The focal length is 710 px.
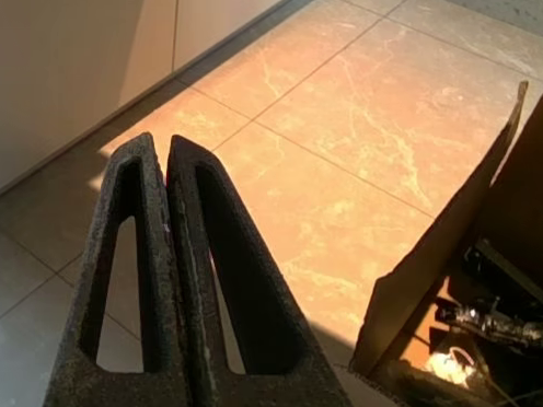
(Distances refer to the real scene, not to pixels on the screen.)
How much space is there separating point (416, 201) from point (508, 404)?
1.368 ft

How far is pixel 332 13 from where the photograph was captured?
189.0 cm

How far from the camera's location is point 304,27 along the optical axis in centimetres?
183.1

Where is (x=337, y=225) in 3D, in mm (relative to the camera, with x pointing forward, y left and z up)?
(1378, -111, -40)

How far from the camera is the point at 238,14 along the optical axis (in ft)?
5.25

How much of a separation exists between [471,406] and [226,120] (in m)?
0.77

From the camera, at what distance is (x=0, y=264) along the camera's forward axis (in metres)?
1.21

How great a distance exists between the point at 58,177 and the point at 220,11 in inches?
19.85

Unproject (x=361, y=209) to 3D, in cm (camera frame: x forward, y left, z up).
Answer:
(141.8, -15.8, -1.0)

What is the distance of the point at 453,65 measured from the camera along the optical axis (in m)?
1.78

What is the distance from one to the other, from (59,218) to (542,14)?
3.395ft

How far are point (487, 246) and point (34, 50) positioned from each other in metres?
0.78

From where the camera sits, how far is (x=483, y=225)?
4.010 ft

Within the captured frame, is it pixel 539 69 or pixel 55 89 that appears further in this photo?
pixel 539 69

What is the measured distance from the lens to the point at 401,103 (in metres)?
1.66

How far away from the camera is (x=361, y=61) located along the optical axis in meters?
1.75

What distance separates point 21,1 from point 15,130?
0.24 metres

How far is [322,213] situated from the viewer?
1396 millimetres

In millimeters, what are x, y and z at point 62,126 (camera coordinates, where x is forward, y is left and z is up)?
(1261, 385, 143)
